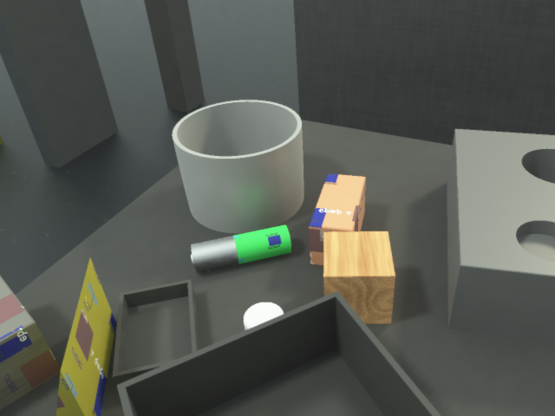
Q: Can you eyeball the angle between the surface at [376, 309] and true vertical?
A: About 0 degrees
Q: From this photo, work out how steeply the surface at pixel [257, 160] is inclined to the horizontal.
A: About 90 degrees
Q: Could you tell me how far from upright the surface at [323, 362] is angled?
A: About 90 degrees
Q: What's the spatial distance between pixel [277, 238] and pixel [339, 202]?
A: About 5 cm
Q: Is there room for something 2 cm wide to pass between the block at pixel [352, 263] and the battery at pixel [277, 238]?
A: Yes
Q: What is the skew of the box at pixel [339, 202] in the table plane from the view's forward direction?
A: About 19 degrees
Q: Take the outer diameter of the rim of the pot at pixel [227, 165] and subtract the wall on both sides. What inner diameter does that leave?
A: About 9 cm
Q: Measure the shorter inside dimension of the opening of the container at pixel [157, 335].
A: About 4 cm
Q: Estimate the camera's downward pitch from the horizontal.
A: About 36 degrees
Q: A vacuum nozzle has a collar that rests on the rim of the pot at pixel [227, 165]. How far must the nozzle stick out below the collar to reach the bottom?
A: About 7 cm
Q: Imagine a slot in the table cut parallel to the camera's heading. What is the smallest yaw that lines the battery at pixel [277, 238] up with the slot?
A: About 80 degrees
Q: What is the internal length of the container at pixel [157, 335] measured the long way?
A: About 6 cm
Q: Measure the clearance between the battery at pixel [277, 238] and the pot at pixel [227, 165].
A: About 2 cm
